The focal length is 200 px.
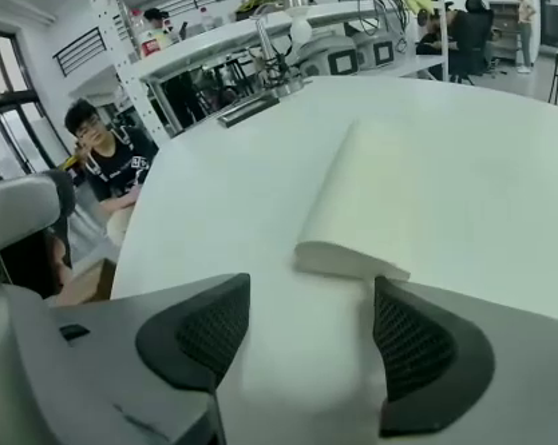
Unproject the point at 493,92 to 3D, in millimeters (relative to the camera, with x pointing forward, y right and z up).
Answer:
(168, 341, 191)

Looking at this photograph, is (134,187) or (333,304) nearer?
(333,304)

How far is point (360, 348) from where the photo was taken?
0.299 ft

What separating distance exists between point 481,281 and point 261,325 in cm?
12.6

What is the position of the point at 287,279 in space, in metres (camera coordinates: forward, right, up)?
(0.134, 0.005, -0.038)

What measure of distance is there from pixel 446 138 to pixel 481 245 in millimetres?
136

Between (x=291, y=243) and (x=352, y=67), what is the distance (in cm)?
121.0

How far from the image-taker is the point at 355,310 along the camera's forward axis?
104mm

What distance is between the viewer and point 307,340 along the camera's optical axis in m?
0.105

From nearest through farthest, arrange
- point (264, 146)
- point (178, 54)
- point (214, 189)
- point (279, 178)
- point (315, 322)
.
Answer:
point (315, 322), point (279, 178), point (214, 189), point (264, 146), point (178, 54)

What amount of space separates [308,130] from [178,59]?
0.563 metres

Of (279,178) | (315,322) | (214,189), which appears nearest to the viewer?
(315,322)

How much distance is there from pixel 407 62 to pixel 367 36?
0.393 meters

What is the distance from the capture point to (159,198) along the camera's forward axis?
0.300m

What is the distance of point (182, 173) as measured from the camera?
33.8 centimetres

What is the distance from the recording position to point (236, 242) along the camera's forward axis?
6.91 inches

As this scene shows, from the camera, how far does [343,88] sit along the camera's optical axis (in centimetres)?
38.4

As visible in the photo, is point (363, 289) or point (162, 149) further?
point (162, 149)

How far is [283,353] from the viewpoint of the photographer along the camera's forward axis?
105 mm

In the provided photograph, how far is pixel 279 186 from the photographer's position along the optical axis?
20.9 cm

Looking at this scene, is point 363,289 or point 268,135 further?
point 268,135

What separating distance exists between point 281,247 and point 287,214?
3.5 centimetres

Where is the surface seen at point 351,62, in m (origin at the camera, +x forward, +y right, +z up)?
(0.847, 0.385, 0.891)
